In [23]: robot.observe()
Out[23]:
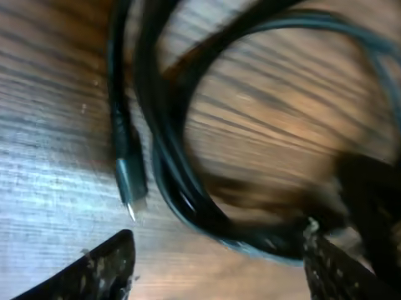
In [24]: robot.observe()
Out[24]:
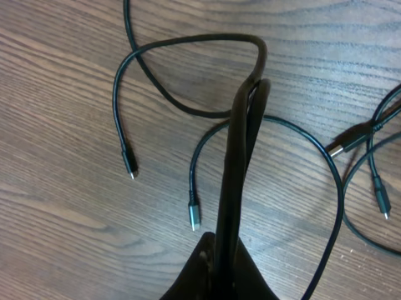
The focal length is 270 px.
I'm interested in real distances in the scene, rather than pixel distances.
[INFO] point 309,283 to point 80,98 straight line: 11.7 in
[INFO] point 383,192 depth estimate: 9.1 in
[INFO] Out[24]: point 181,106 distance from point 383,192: 7.9 in
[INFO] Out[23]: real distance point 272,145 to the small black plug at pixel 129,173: 2.5 in
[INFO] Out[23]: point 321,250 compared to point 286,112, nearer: Point 321,250
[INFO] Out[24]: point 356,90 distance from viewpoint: 8.6 in
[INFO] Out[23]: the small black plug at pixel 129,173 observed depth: 4.2 in
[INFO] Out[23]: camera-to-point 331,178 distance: 5.7 in
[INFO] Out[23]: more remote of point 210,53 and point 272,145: Point 272,145
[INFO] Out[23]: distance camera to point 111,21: 3.4 in
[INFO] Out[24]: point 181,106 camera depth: 10.0 in
